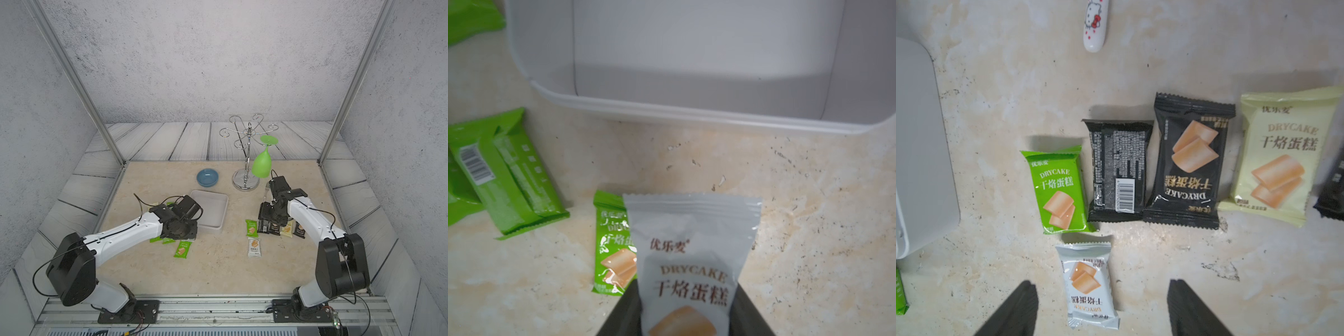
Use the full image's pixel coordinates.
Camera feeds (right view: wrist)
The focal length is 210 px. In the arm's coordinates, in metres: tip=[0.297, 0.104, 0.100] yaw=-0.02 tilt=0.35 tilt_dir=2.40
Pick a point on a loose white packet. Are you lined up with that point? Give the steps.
Loose white packet: pixel (1089, 285)
Spot straight below the gripper: (1131, 208)
Gap right in the image ≈ -0.036 m
Gap up in the image ≈ -0.078 m
Image right, in the arm's axes = (cos(yaw), sin(yaw)) = (cos(-0.02), sin(-0.02)) = (1.000, -0.020)
Image up, in the arm's axes = (-sin(yaw), cos(yaw)) = (0.020, 1.000)
Move = gap right × image right + gap up × image up = -0.036 × (1.000, -0.020) + (-0.078) × (0.020, 1.000) = (-0.038, -0.077) m
Goal = tip + move = (0.297, 0.104) + (-0.038, -0.077) = (0.259, 0.027) m
Length of the move = √((-0.038)² + (-0.077)²) = 0.086 m
Lined up (within 0.02 m)? 0.086 ≥ 0.02, so no
